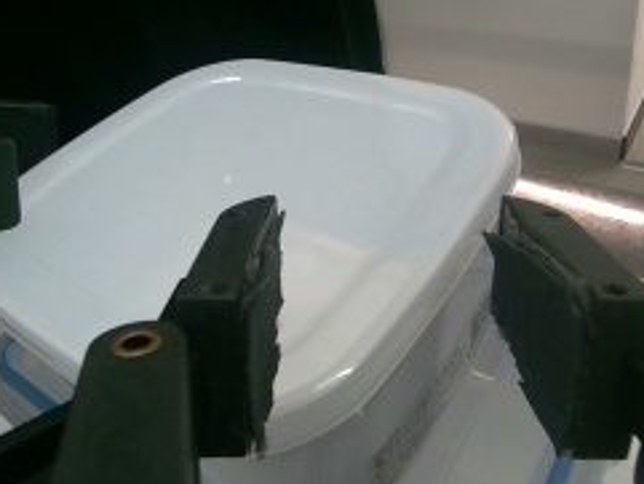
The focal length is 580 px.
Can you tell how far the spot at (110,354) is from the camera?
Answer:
0.2 feet
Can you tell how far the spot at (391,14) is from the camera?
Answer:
5.6 feet
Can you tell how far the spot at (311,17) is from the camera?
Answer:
4.9 feet
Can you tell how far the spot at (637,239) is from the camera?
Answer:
4.5 feet
